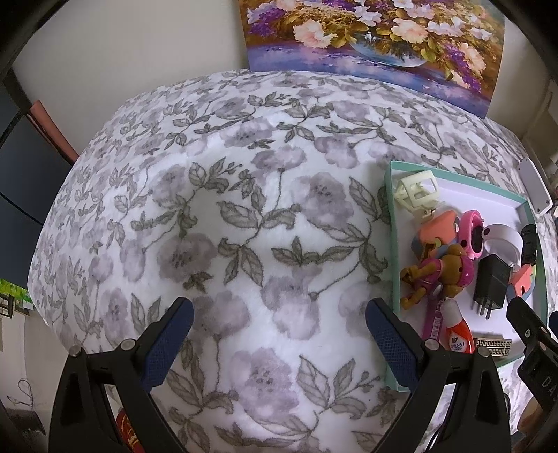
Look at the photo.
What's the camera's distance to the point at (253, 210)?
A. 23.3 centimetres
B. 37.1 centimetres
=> A.
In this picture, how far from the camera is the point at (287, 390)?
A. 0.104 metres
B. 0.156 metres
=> B.
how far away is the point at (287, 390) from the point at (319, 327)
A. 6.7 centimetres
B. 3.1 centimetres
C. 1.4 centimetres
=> A.
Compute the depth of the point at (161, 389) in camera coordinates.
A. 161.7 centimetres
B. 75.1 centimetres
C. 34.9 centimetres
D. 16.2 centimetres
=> D.
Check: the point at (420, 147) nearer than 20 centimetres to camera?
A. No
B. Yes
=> A.
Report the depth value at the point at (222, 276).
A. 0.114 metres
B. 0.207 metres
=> B.
